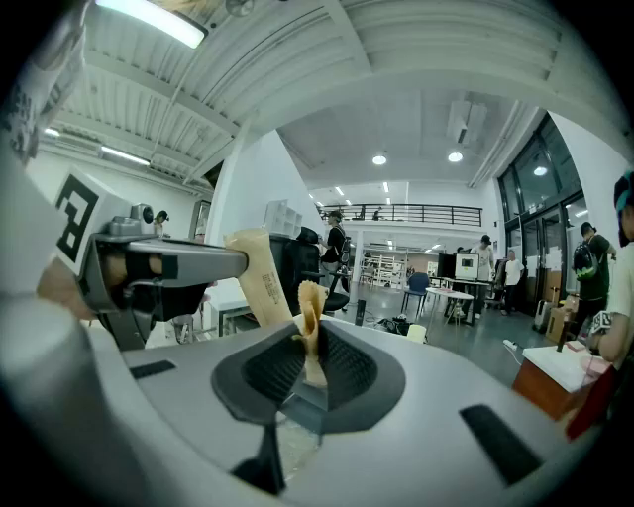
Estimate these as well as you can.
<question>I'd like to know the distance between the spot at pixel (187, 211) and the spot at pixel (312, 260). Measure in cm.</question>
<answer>458.1 centimetres</answer>
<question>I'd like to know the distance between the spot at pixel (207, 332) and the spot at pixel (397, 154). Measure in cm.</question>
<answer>756.0 centimetres</answer>
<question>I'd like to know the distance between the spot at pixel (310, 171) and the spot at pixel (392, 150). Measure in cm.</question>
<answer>403.2 centimetres</answer>
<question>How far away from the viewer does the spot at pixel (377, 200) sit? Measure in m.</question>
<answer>7.595 metres or so.</answer>
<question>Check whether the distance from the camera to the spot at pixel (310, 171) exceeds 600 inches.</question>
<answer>no</answer>
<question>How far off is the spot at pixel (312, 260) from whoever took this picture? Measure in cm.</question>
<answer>Depth: 181.2 centimetres.</answer>
